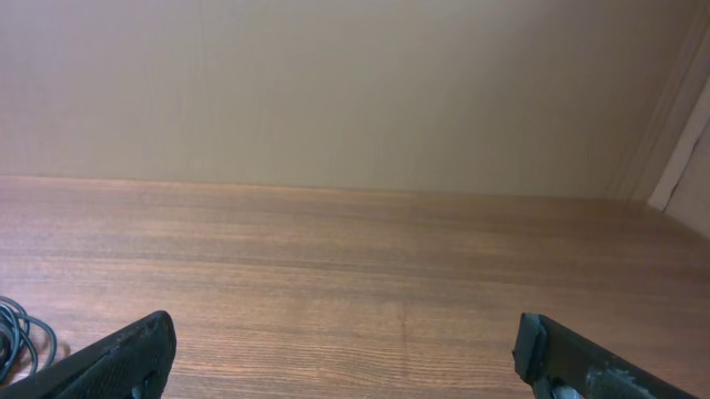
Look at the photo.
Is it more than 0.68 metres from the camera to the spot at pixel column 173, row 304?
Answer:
No
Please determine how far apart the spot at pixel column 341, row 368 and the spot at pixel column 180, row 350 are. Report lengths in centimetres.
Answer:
14.1 centimetres
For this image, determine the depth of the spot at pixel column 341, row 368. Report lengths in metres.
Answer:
0.302 metres
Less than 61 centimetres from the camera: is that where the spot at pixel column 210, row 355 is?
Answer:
Yes
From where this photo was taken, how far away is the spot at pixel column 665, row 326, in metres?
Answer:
0.362 metres
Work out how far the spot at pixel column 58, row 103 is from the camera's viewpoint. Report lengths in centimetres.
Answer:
57.9 centimetres
